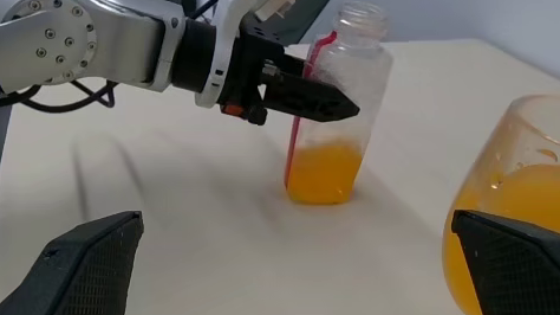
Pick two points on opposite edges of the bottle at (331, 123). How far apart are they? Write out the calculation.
Physical size: about 16.1 cm
Opposite edges: (309, 202), (366, 3)
Size in pixels = sqrt((366 - 309)^2 + (202 - 3)^2) = 207 px
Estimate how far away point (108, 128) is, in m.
0.457
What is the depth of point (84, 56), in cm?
29.5
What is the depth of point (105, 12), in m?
0.289
